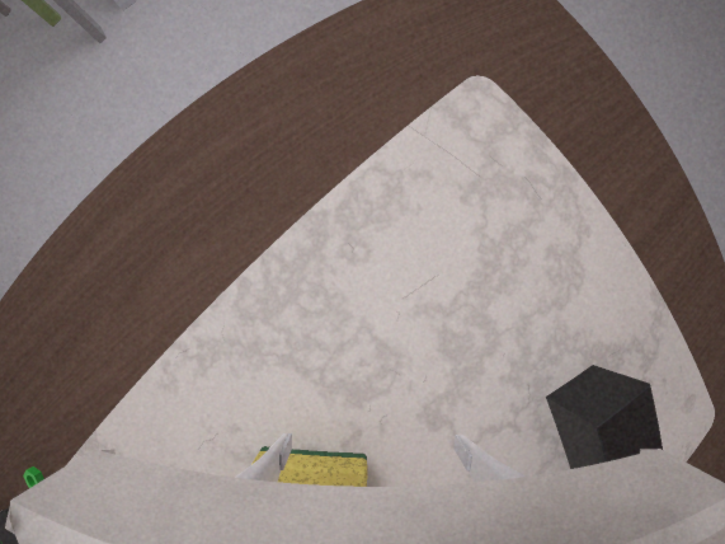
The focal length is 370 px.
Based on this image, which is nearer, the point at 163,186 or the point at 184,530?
the point at 184,530

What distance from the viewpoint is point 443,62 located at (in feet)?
0.718

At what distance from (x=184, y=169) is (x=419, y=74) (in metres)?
0.163

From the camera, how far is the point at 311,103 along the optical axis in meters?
0.217

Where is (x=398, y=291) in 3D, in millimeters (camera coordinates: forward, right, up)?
(211, 20, -11)

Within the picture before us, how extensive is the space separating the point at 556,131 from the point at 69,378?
0.388 metres

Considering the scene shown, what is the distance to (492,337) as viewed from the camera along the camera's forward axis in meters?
0.210

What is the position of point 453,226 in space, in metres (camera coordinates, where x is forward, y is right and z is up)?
(0.213, 0.053, 0.026)

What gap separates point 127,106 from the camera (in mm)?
1160

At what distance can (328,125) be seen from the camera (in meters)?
0.216

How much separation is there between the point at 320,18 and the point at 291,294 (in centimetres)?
137.0

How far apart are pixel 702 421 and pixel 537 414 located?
0.184m

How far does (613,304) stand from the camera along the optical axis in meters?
0.211

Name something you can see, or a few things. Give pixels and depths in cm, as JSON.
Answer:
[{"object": "nut", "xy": [33, 477], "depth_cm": 19.3}, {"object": "box", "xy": [605, 417], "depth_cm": 15.1}]

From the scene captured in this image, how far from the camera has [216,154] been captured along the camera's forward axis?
215mm

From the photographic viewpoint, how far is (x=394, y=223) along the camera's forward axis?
0.213m

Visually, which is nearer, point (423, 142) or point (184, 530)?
point (184, 530)

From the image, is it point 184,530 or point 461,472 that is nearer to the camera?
point 184,530
